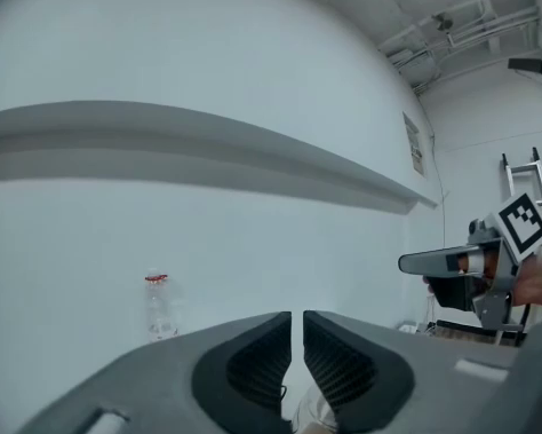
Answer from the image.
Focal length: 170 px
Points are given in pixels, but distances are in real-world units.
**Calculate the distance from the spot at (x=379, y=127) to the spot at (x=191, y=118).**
949 mm

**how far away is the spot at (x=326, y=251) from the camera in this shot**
733 mm

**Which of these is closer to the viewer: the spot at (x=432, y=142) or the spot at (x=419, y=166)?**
the spot at (x=419, y=166)

